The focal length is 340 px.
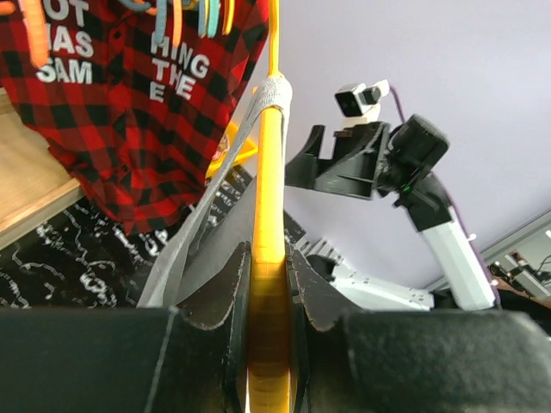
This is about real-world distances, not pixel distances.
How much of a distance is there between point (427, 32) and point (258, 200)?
2.473 feet

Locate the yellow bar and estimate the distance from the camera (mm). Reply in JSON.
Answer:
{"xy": [269, 216], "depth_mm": 139}

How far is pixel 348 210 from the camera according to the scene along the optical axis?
3.100 feet

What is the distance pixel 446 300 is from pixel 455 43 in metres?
0.53

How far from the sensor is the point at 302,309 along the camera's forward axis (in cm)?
8.3

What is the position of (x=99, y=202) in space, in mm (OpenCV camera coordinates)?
(-313, -12, 589)

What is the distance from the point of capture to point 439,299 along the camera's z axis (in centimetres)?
59.8

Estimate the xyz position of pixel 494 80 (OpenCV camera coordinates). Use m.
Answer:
(0.451, -0.268, 0.687)

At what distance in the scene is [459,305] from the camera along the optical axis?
21.47 inches

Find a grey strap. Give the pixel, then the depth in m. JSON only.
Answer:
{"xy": [273, 90], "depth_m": 0.191}

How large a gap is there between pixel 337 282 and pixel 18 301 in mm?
501

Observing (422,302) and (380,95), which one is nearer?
(380,95)

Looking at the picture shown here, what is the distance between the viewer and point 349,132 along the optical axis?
18.72 inches

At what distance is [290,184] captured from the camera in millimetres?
492

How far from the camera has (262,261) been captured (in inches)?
4.93

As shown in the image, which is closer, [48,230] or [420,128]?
[420,128]

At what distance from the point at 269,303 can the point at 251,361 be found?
0.02 metres

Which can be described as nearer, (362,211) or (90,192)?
(90,192)

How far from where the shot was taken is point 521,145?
706 mm
